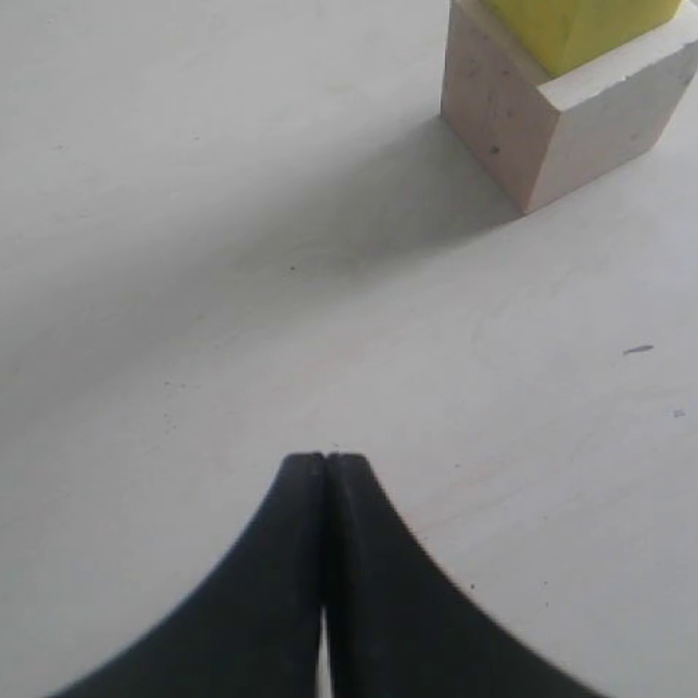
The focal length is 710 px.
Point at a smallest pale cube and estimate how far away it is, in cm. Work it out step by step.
Position in the image: (546, 134)
Opposite edges: (442, 106), (676, 106)
Span in the image = 676 - 442 = 234 px
Physical span ~ 11.0 cm
Distance = focal length * physical span / span in the image = 710 * 11.0 / 234 = 33.4 cm
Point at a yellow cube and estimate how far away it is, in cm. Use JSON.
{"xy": [567, 32], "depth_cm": 27.4}
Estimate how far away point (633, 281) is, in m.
0.342
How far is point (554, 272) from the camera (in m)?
0.347
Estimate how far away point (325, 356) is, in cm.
34.0
